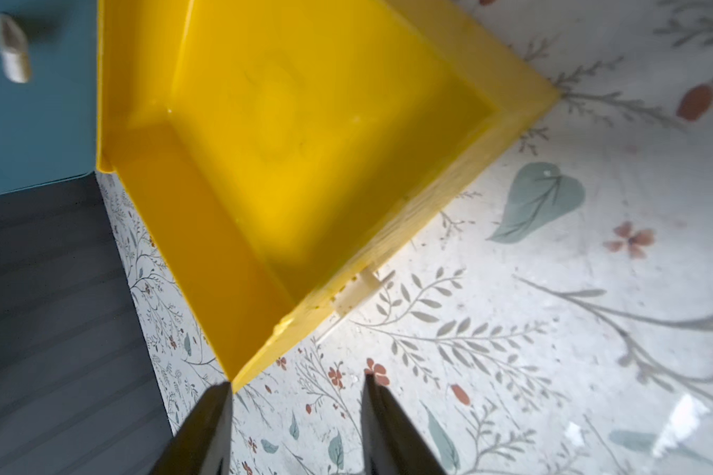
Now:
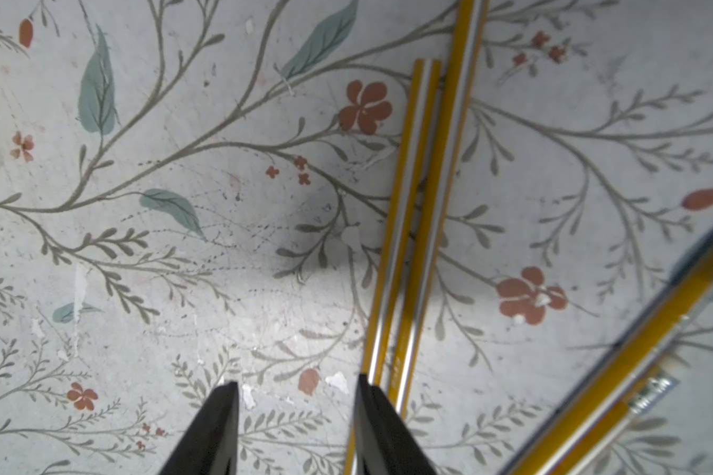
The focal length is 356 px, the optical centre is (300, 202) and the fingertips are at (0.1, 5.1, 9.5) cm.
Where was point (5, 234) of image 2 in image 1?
[558, 326]
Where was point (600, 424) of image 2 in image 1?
out of view
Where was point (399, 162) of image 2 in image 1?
out of view
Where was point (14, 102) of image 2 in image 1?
[634, 187]
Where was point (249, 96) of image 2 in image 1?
out of view
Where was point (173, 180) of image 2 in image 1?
out of view
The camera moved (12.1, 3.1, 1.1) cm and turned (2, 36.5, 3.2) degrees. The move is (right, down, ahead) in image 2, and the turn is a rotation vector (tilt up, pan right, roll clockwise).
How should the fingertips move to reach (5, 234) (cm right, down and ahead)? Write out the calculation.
Match in image 1: (558, 326)
Lens distortion: small
With the camera's turn undone = (558, 326) rotated by (-2, -36.5, -3.2) degrees = (303, 308)
Shift in x = 303 - 5 = 298 px
Pixels from centre = 303 - 300 = 3 px
Depth = (focal length × move right - pixels from centre × move ahead) / shift = (356 × 12.1 - 3 × 1.1) / 298 = (4307.6 - 3.3) / 298 = 4304.3 / 298 = 14.4 cm
Right of the camera = (x - centre x) × depth / focal length = (5 - 300) × 14.4 / 356 = -11.9 cm
Down from the camera = (y - centre y) × depth / focal length = (234 - 202) × 14.4 / 356 = 1.3 cm
From the fingertips = (right, down, depth) - fingertips = (-11.9, 1.3, 14.4) - (0.1, 5.1, 9.5) = (-12.0, -3.8, 4.9) cm
Between the fingers? no
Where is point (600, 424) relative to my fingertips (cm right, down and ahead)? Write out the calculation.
Match in image 1: out of view, so can't triangulate
Depth by eye ≈ 10.9 cm
Right of the camera ≈ 9.3 cm
Down from the camera ≈ 6.4 cm
From the fingertips = (right, down, depth) - fingertips = (9.3, 6.4, 10.9) - (0.1, 5.1, 9.5) = (9.2, 1.3, 1.4) cm
Between the fingers? no
